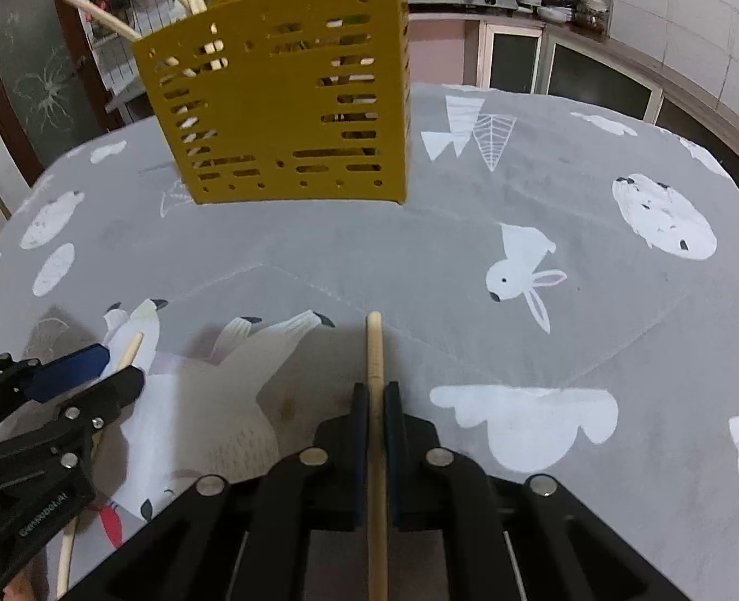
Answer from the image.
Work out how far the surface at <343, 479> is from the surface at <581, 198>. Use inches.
8.4 in
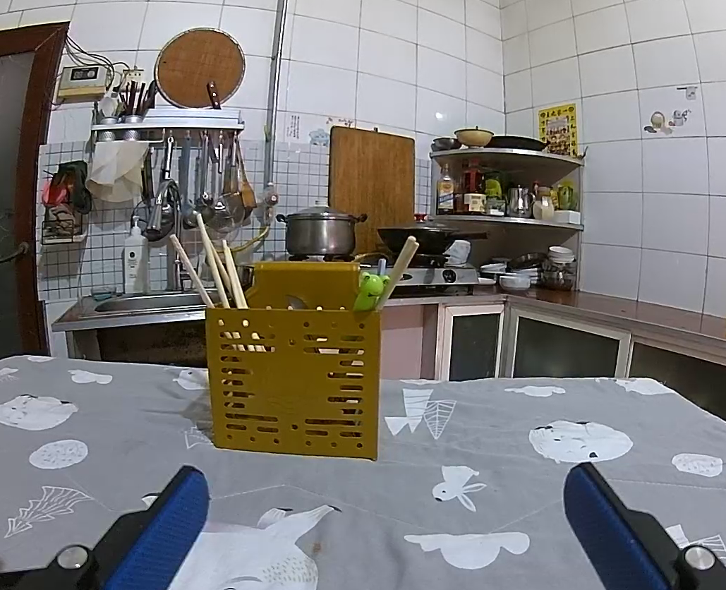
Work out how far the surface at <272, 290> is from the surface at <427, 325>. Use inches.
44.8 in
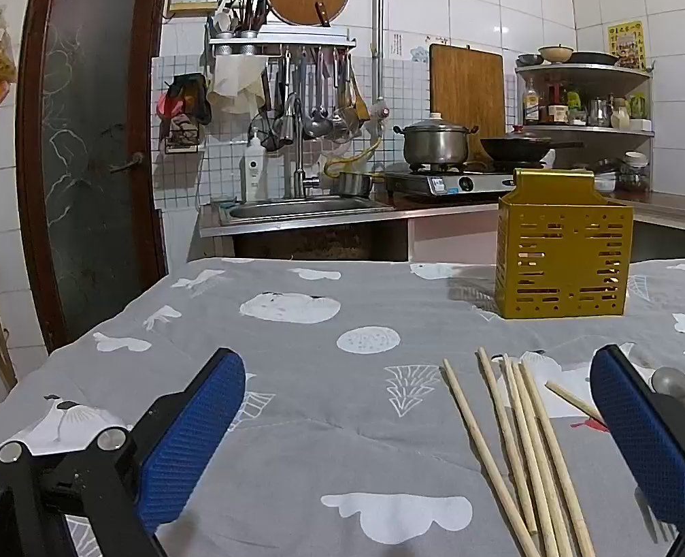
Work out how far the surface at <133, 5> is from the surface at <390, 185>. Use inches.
52.2 in
